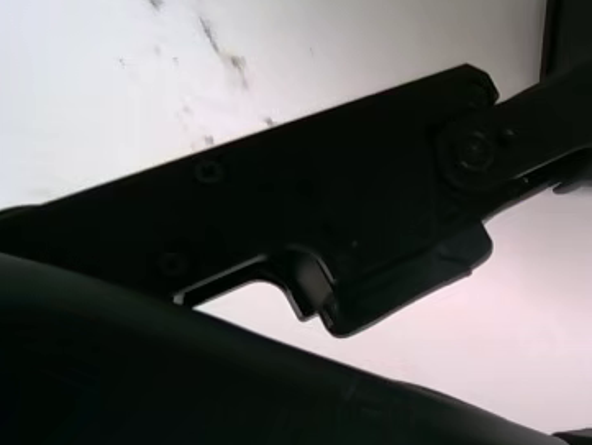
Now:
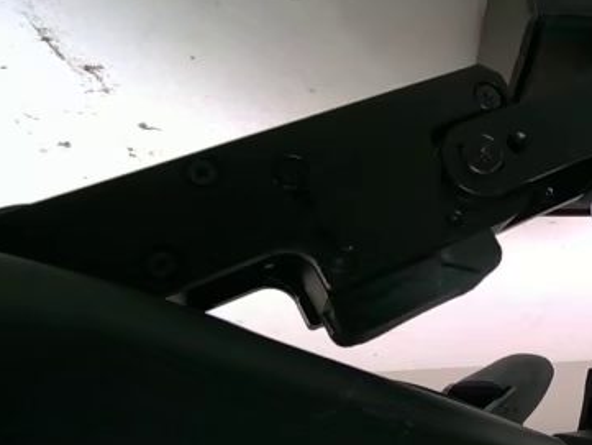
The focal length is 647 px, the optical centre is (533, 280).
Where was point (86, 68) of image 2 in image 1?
[232, 59]
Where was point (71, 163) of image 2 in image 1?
hidden
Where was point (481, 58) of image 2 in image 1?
[539, 41]
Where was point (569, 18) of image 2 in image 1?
out of view
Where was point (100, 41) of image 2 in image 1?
[245, 33]
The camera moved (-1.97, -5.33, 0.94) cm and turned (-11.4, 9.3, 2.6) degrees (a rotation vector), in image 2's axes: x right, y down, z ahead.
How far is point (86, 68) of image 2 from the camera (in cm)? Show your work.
In image 1: (232, 59)
Lens distortion: too large to triangulate
Estimated depth ≈ 17.1 cm
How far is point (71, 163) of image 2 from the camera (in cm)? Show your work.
In image 1: hidden, so can't triangulate
Estimated depth ≈ 21.7 cm
